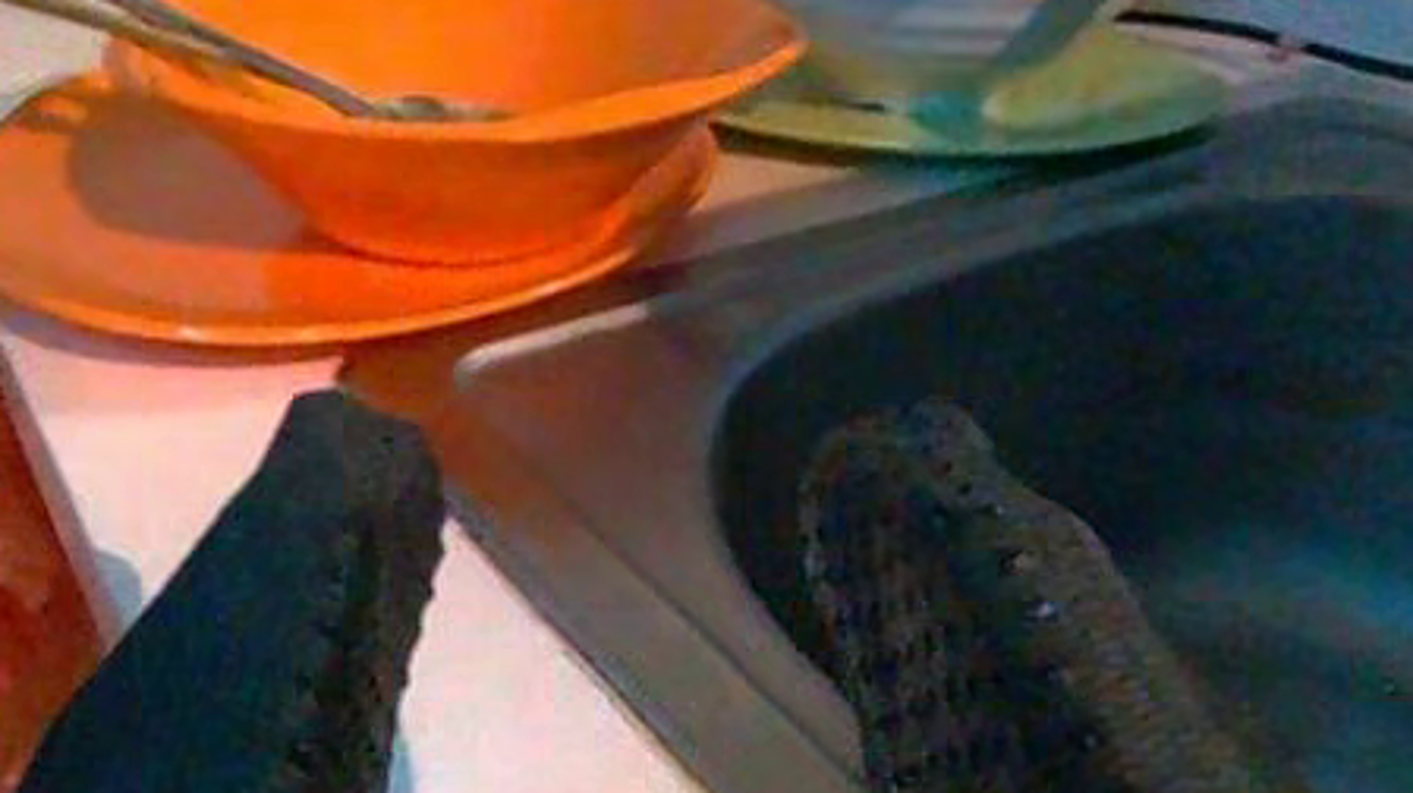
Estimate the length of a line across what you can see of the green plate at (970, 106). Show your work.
Physical size ≈ 18.1 cm
Opposite edges: (746, 135), (1217, 75)
Apparent size = √((1217 - 746)² + (135 - 75)²) = 475 px
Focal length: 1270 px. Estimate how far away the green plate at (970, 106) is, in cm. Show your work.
Depth = focal length · physical size / apparent size = 1270 · 18.1 / 475 = 48.4 cm
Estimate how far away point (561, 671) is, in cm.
21.8
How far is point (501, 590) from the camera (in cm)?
23.8
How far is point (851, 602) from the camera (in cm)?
9.5
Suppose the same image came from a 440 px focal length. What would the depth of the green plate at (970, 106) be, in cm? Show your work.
Depth = focal length · physical size / apparent size = 440 · 18.1 / 475 = 16.8 cm
